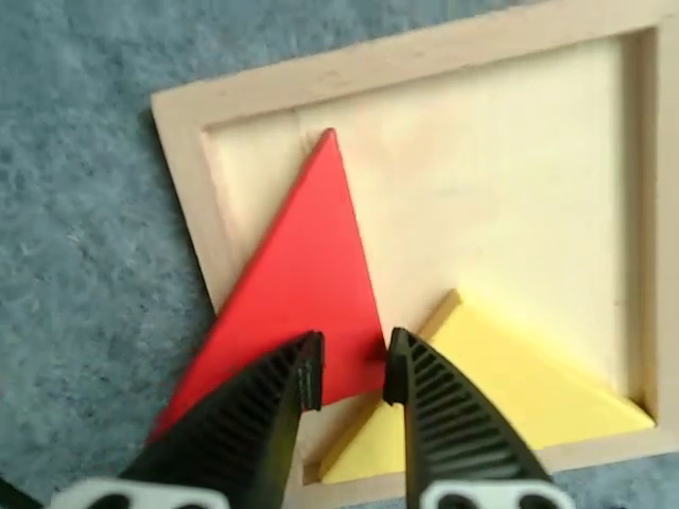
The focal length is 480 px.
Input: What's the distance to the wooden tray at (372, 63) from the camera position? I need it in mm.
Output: 102 mm
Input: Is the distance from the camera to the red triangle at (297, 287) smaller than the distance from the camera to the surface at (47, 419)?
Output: Yes
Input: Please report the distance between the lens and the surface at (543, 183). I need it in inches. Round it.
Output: 5 in
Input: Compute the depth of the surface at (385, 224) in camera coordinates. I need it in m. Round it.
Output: 0.12 m
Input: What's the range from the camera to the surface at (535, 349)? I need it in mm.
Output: 123 mm
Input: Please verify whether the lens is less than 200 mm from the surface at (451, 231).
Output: Yes
